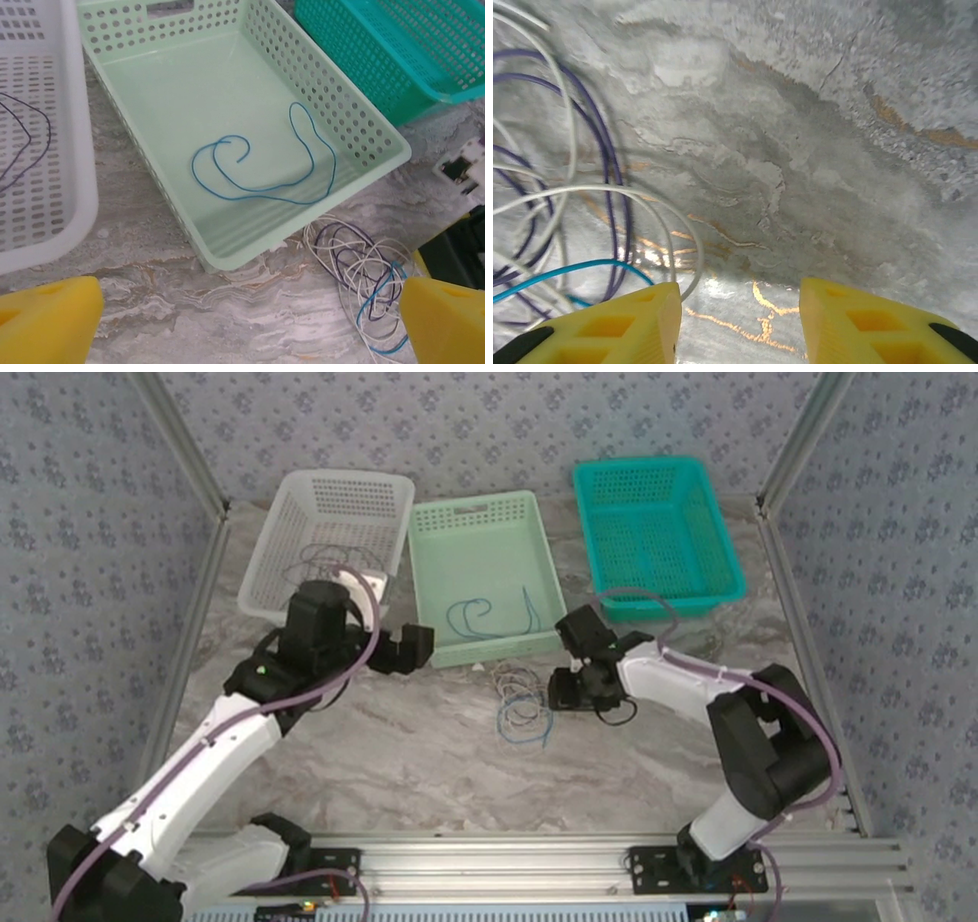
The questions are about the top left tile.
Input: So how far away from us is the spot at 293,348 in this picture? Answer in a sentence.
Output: I'd say 28.4 cm.
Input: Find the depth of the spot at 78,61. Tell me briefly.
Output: Estimated at 26.0 cm.
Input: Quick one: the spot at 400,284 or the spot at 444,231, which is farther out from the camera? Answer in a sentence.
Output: The farther one is the spot at 400,284.
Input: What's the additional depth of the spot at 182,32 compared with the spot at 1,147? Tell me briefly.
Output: By about 11.4 cm.
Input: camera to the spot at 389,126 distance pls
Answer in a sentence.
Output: I'd say 33.2 cm.
